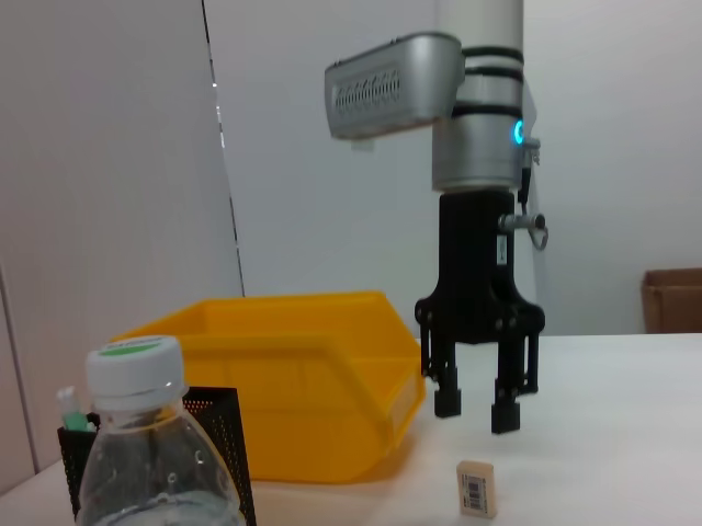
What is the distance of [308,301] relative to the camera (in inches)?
23.60

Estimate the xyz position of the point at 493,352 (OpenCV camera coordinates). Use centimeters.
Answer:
(17.2, 9.9, 76.9)

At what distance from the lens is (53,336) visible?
610 millimetres

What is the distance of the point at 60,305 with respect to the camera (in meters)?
0.621

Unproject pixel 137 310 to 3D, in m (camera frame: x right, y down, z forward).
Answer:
(-0.222, 0.048, 0.724)

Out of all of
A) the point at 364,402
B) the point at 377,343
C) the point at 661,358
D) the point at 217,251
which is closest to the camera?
the point at 364,402

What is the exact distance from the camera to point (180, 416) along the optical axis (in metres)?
0.240

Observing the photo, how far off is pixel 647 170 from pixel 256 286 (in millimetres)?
2120

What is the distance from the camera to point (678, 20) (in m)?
2.456

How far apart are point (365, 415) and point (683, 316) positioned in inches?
88.60

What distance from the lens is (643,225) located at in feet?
8.599

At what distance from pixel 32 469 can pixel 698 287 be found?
2339 mm

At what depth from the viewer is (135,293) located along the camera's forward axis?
0.721m

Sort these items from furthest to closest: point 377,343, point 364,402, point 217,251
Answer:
point 217,251
point 377,343
point 364,402

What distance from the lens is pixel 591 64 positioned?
2.565 m

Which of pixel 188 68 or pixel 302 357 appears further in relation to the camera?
pixel 188 68

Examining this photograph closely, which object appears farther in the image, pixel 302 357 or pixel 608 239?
pixel 608 239

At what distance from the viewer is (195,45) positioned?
2.849ft

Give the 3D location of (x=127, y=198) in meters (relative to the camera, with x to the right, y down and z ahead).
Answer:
(-0.231, -0.072, 0.719)

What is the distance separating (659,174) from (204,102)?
7.197 ft

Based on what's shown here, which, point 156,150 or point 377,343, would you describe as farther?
point 156,150

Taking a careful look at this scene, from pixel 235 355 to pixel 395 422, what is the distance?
0.127 metres

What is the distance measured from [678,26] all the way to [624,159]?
503mm
